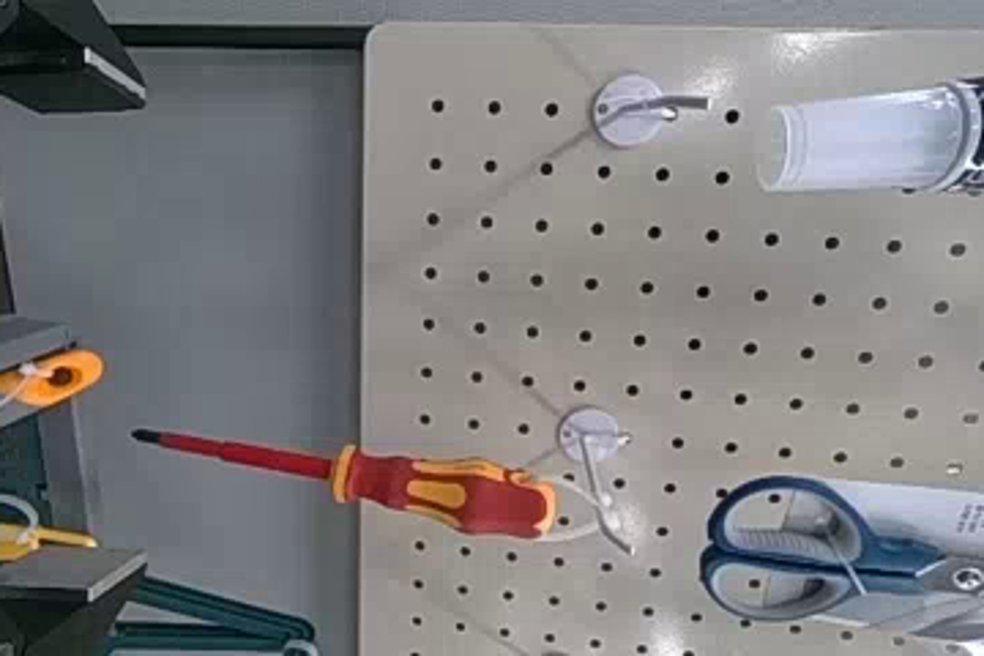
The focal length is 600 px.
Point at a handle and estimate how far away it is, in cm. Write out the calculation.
Position in the image: (485, 498)
Endpoints: (333, 481), (556, 504)
Size in pixels = √((556 - 333)² + (504 - 481)²) = 224 px
Real size ≈ 9.8 cm
Distance from the camera = focal length × real size / size in pixels = 600 × 9.8 / 224 = 26.2 cm
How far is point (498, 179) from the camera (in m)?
0.31
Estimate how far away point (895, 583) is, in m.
0.24
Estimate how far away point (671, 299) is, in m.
0.31
